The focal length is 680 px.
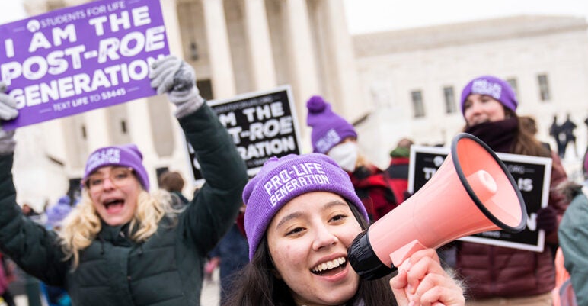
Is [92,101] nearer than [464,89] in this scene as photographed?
Yes

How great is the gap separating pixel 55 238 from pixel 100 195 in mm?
357

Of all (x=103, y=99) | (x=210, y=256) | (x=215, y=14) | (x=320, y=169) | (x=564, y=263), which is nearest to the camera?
(x=320, y=169)

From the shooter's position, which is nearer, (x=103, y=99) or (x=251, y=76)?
(x=103, y=99)

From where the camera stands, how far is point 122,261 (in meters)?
3.44

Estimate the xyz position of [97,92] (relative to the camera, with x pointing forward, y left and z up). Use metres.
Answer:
(3.81, 1.10, 0.34)

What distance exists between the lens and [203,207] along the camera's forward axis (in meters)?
3.45

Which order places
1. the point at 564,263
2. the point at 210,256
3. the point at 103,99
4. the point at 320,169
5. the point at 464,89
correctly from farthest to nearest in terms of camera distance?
the point at 210,256 > the point at 464,89 > the point at 103,99 > the point at 564,263 > the point at 320,169

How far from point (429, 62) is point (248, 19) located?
608 inches

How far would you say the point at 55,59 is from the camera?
12.6 feet

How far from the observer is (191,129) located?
324 cm

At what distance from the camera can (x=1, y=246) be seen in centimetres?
345

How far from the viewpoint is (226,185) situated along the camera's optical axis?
11.0ft

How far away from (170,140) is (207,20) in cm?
857

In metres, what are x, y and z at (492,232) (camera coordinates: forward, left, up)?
(4.12, -1.21, -0.48)

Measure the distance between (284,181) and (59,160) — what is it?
35.1 meters

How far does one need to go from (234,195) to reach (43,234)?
1.14 m

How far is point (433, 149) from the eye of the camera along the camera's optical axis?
14.9 ft

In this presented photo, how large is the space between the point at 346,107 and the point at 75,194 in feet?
95.0

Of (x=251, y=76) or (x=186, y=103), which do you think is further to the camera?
(x=251, y=76)

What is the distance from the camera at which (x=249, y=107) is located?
637 cm

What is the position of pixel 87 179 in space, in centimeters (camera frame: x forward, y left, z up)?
(374, 114, -15)

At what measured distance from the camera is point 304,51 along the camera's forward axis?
129 ft
